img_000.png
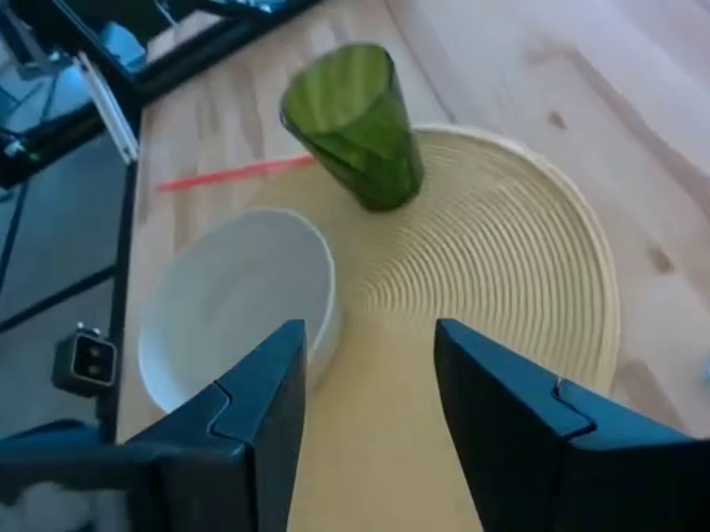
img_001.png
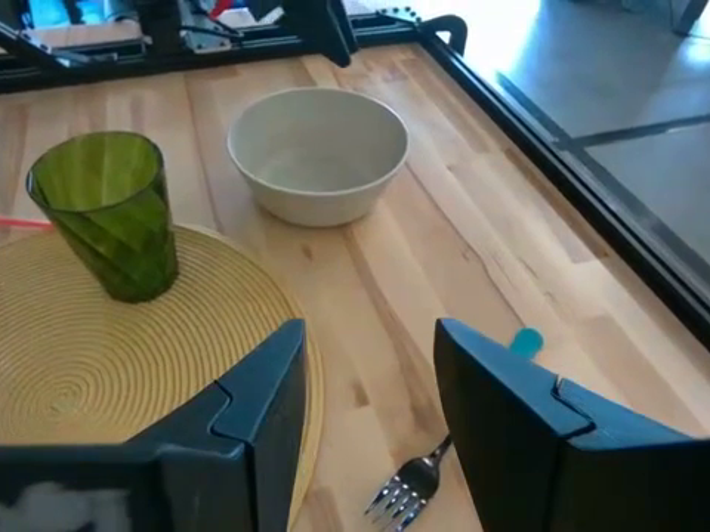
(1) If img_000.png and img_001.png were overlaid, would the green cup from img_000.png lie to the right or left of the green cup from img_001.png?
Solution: right
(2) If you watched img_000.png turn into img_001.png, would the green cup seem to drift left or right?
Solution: left
